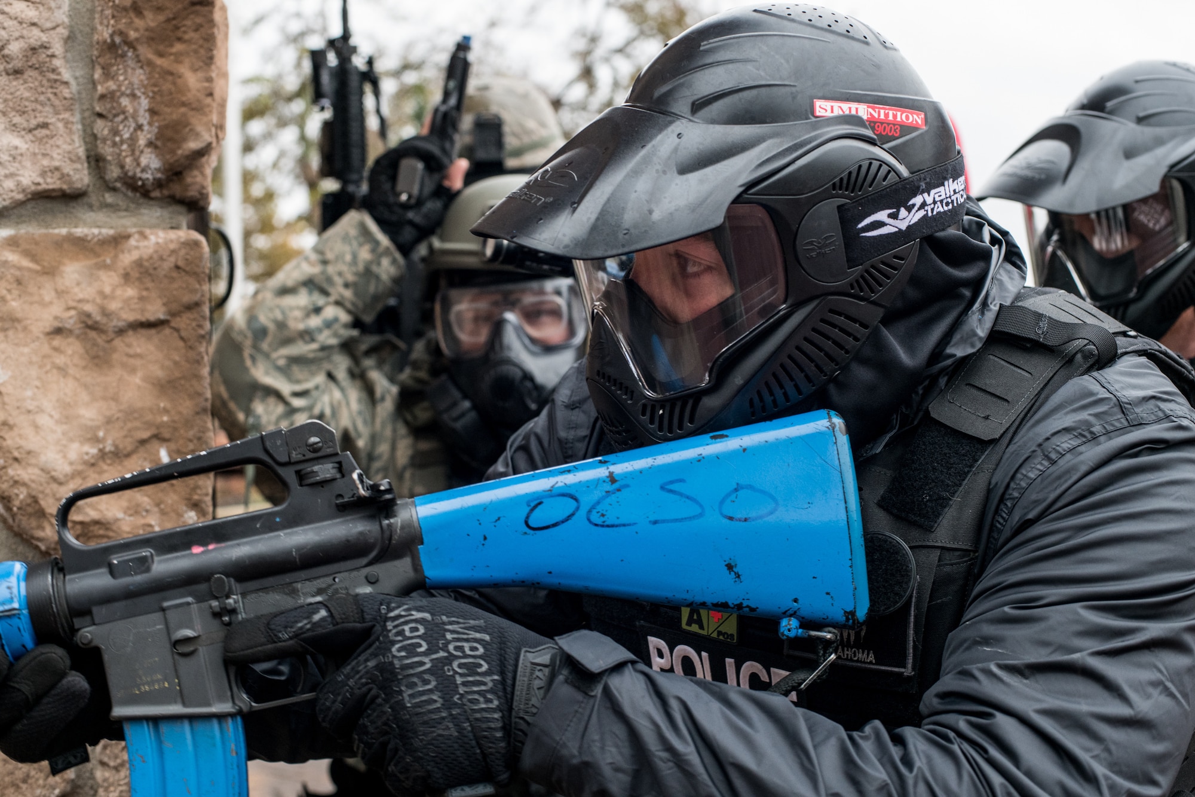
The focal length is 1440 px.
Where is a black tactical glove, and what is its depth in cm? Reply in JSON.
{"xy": [416, 683], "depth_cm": 82.9}
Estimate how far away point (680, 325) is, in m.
0.913
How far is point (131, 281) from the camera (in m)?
0.969
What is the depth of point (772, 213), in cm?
88.0
